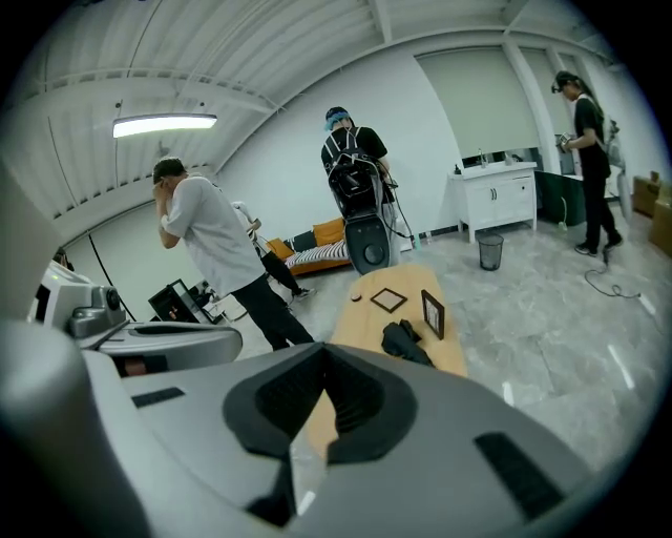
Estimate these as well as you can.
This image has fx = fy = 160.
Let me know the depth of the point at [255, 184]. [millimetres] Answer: 2582 millimetres
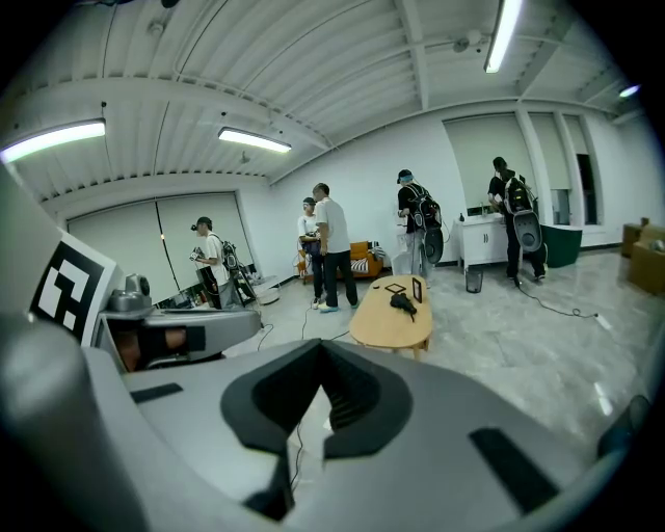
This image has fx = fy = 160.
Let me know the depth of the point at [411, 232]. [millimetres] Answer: 1924 millimetres
